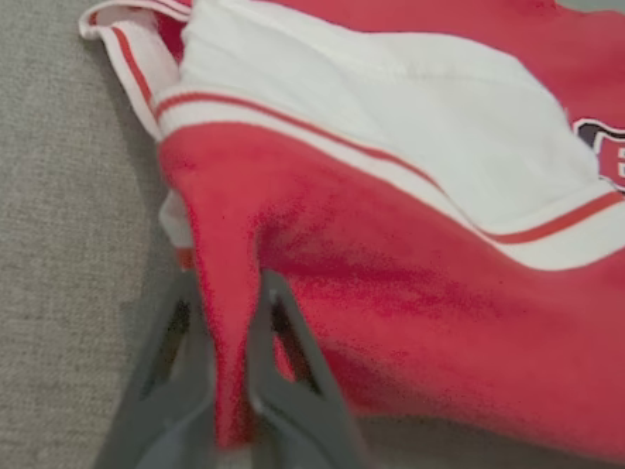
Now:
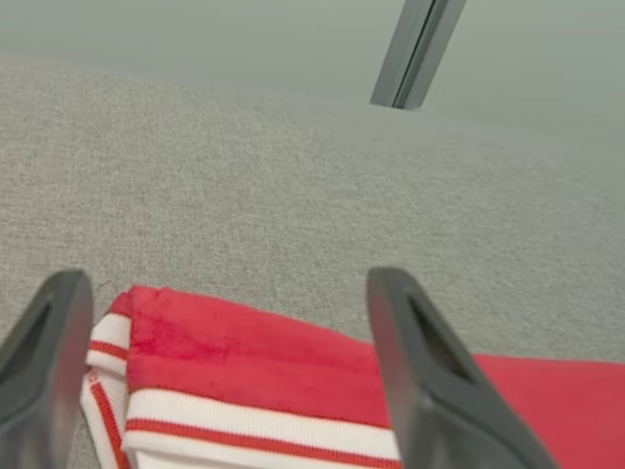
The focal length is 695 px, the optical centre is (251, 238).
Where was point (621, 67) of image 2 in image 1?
out of view
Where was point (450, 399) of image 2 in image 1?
on the gripper
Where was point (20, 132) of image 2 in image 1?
out of view
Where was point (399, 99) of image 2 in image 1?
out of view
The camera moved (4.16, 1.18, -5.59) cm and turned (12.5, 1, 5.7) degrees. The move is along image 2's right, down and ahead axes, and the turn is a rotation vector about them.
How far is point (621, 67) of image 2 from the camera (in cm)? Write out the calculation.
Same point in image 1: out of view, so can't triangulate
Depth by eye ≈ 80.0 cm
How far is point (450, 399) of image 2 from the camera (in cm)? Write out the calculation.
Same point in image 1: it moves with the camera, so can't triangulate
Depth by eye ≈ 7.8 cm
